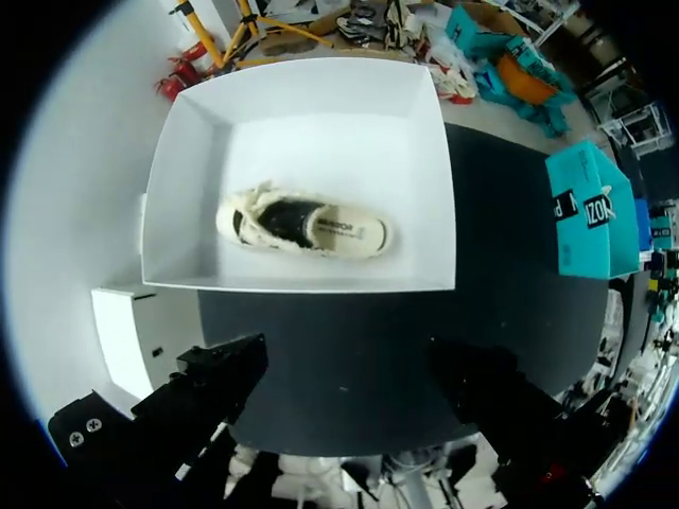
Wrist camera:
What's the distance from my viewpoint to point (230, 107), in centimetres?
Depth: 28.3 centimetres.
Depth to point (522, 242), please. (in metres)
0.353 metres or so.
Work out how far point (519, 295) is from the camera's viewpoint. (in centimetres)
Maybe 35.5 centimetres.
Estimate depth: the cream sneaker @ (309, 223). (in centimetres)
Roughly 25.9 centimetres.
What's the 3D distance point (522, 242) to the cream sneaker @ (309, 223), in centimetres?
About 40.7 centimetres apart.
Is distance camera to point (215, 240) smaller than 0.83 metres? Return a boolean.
true
